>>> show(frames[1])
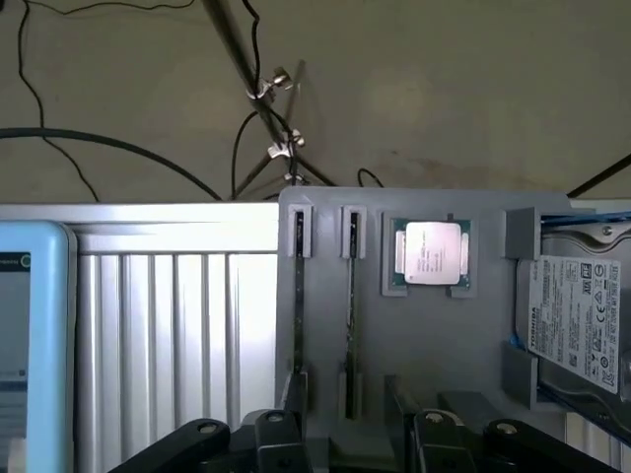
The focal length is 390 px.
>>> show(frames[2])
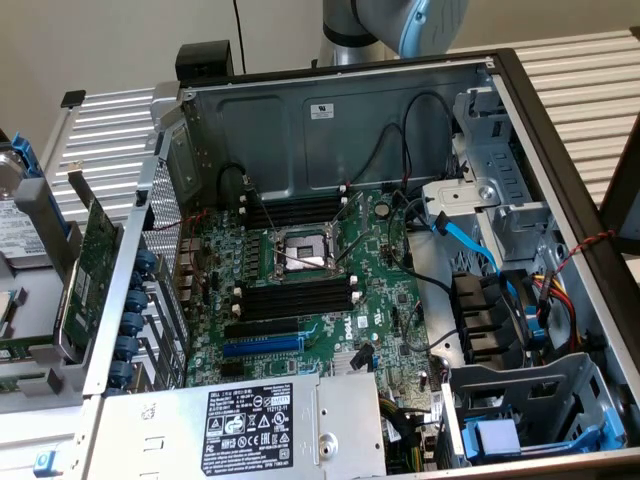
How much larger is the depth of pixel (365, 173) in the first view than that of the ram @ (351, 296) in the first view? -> about 33.8 inches
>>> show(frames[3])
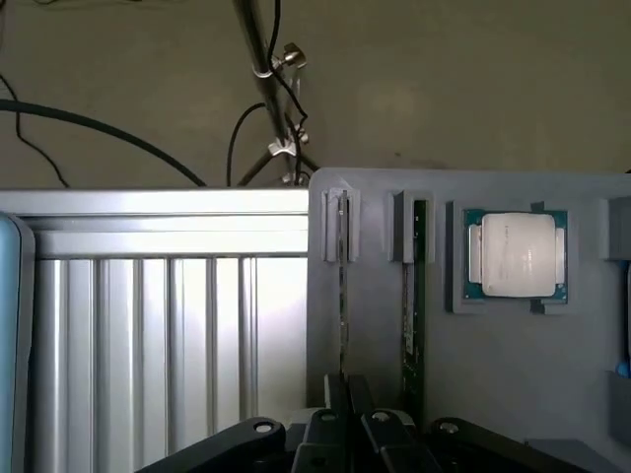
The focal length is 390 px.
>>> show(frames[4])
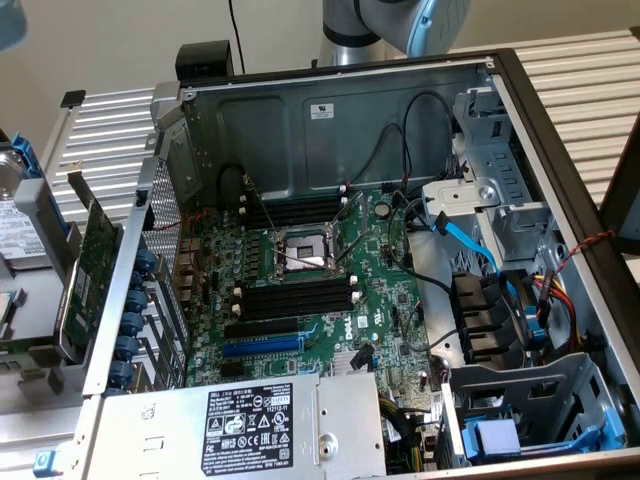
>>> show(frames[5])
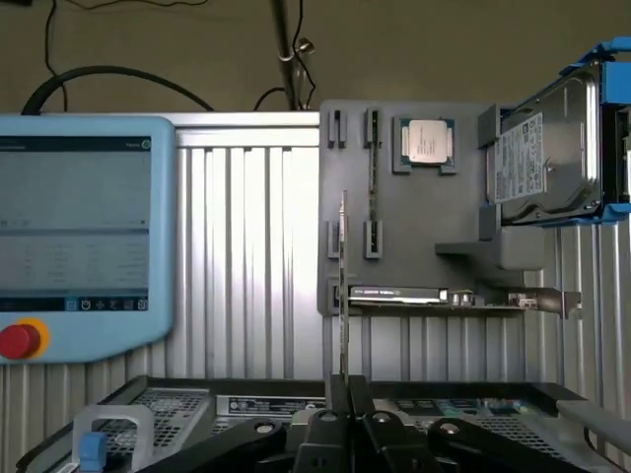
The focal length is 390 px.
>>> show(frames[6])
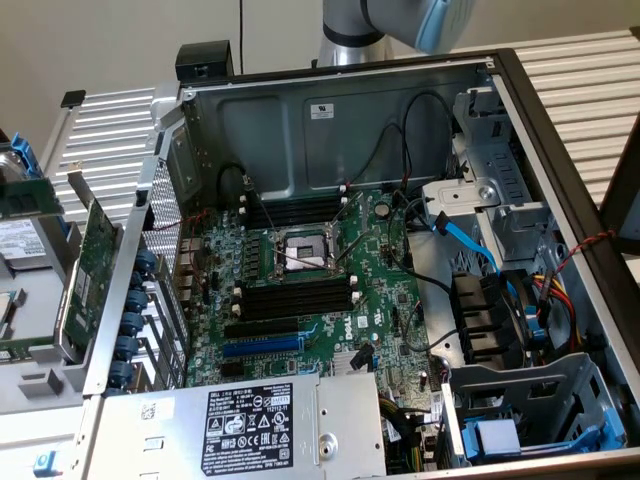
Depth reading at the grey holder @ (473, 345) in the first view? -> about 10.8 inches
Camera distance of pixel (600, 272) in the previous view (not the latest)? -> about 15.7 inches
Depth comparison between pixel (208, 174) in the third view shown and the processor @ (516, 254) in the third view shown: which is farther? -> pixel (208, 174) in the third view shown
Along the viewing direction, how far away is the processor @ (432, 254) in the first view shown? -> about 10.3 inches
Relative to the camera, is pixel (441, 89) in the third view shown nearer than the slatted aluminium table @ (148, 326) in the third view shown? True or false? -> false
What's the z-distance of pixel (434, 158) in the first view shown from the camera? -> about 44.5 inches
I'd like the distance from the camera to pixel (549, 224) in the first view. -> about 9.3 inches
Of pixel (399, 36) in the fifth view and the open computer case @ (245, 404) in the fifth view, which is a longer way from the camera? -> pixel (399, 36) in the fifth view
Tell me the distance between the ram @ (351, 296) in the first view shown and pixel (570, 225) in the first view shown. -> about 5.4 inches
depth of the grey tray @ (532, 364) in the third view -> about 8.2 inches
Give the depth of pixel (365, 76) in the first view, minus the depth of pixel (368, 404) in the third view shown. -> 39.9 inches
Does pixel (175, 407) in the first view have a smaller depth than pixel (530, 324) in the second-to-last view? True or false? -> true
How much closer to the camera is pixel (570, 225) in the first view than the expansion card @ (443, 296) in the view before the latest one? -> 3.8 inches
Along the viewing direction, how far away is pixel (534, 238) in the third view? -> about 7.7 inches
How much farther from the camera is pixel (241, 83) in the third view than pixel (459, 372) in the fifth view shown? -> 26.7 inches
